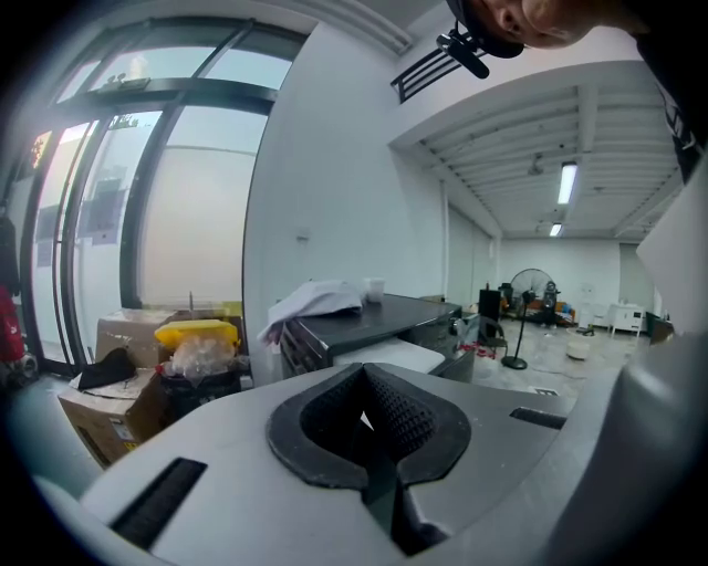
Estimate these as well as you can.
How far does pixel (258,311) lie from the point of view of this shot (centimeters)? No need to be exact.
98 centimeters

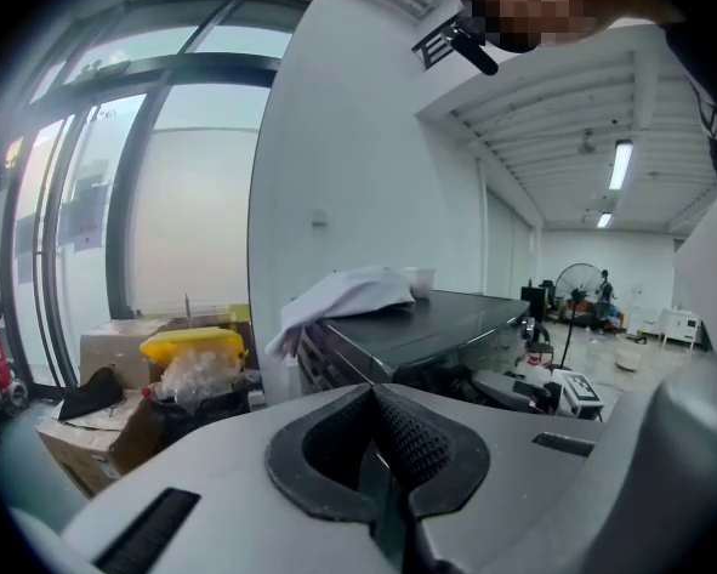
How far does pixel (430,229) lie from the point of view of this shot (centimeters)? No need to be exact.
145 centimeters

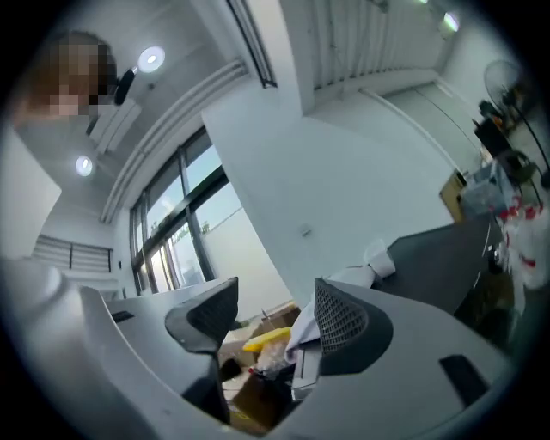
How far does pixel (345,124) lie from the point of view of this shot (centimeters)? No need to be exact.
119 centimeters

